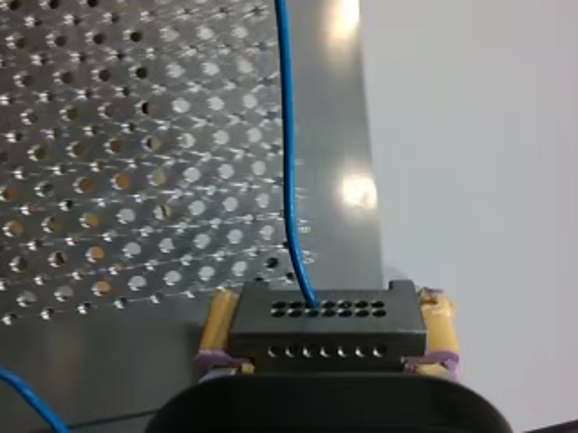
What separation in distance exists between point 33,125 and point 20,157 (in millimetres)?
19

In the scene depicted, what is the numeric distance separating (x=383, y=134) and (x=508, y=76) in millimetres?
96

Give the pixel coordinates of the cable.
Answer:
[289, 154]

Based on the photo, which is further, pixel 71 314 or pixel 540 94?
pixel 540 94

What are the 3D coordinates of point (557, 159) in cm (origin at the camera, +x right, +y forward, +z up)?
(18.6, 36.9, 4.0)

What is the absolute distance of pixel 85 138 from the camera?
317 mm

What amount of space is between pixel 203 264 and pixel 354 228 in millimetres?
97

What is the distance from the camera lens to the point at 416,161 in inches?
13.77

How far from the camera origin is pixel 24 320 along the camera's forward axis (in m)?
0.319

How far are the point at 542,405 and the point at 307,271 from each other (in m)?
0.202

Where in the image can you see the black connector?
(327,325)

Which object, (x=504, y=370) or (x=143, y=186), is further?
(x=504, y=370)

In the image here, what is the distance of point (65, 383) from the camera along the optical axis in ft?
1.066

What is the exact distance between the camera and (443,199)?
0.354 m

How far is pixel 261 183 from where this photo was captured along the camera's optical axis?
0.334 meters

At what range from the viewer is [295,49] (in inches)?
13.06

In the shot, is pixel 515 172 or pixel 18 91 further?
pixel 515 172

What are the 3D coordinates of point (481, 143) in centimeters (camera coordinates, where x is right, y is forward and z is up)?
(12.8, 35.7, 4.9)

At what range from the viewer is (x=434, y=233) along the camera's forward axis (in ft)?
1.165
